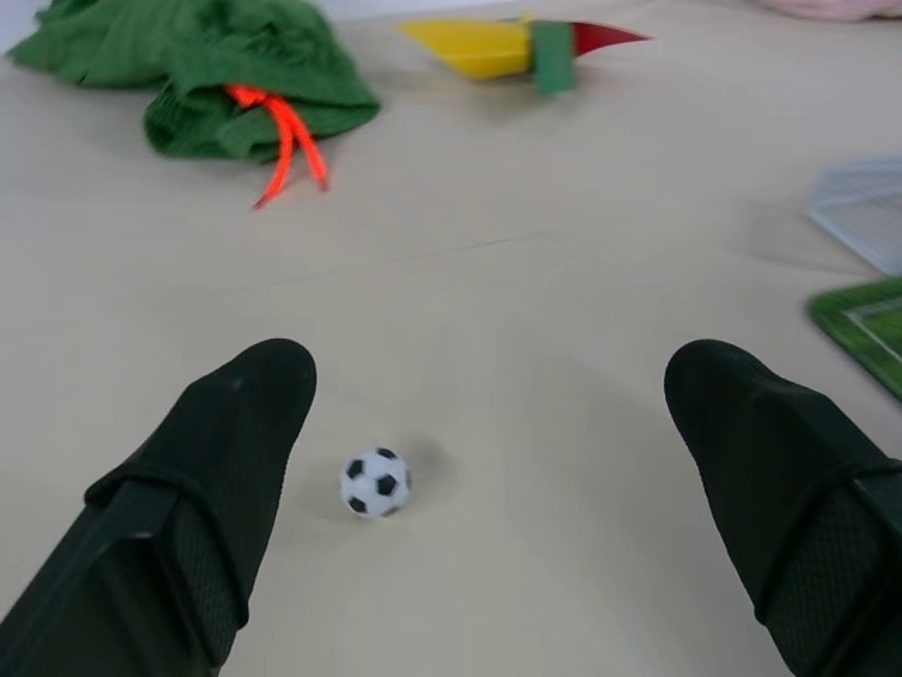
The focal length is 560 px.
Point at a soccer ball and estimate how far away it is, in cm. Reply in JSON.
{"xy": [374, 484], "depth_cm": 17.9}
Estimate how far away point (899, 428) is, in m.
0.200
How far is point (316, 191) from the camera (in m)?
0.340
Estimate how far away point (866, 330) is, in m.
0.236
